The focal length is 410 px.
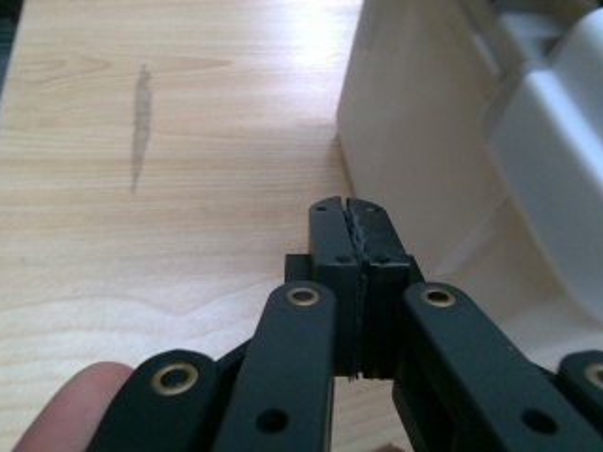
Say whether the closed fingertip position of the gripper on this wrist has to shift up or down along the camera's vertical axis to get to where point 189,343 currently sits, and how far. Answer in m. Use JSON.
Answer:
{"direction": "down", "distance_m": 0.042}

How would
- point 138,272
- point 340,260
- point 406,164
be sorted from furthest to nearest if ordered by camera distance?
1. point 138,272
2. point 406,164
3. point 340,260

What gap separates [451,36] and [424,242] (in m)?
0.069

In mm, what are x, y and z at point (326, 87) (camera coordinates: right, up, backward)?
(16, 87, -257)

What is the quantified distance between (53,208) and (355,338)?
0.566ft

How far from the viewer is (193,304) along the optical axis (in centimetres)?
18.0

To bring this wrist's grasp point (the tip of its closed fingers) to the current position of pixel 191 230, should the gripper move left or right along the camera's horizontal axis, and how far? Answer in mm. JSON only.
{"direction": "left", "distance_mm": 63}

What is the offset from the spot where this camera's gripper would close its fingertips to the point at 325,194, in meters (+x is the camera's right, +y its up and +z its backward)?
(0.002, 0.024, -0.104)

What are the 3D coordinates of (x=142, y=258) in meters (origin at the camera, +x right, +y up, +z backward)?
(-0.073, -0.015, -0.187)

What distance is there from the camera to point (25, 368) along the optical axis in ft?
0.523

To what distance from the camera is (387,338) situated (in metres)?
0.082

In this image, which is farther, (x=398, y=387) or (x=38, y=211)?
(x=38, y=211)

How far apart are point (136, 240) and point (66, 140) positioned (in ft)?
0.235

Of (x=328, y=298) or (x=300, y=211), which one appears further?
(x=300, y=211)

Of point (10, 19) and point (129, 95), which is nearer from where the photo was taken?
point (129, 95)

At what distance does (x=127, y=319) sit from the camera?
6.81 inches

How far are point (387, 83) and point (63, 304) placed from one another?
163mm

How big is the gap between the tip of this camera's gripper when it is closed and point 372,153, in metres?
0.088

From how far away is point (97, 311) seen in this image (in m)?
0.173

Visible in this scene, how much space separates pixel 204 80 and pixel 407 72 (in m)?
0.144

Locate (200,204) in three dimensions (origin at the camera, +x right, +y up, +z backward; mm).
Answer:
(-50, 11, -205)

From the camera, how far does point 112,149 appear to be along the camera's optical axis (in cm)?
21.3

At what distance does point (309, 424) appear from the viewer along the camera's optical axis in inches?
1.88

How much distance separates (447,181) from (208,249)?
11.3 centimetres

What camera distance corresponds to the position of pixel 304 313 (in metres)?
0.068

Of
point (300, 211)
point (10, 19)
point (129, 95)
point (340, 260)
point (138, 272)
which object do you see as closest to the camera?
point (340, 260)

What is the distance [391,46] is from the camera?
0.518 ft
